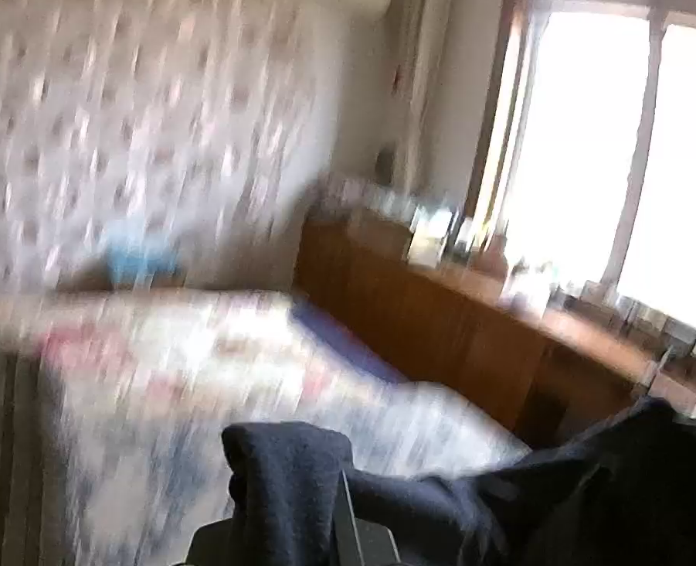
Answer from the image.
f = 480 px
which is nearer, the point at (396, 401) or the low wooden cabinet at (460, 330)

the point at (396, 401)

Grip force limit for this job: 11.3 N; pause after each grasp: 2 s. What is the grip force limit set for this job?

11.3 N

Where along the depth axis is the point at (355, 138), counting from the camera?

2.47m

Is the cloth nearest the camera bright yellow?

No, it's dark, almost black.

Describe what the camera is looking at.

It is a blurry view of a bedroom with a bed under a patterned cover and a patterned wall or curtain behind it. A long wooden cabinet with many items on top runs beneath a bright window. Dark fabric is held up close in front of the camera.

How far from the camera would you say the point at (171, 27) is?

1.76m

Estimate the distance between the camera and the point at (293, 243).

2.43m

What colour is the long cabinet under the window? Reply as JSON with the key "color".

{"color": "brown"}

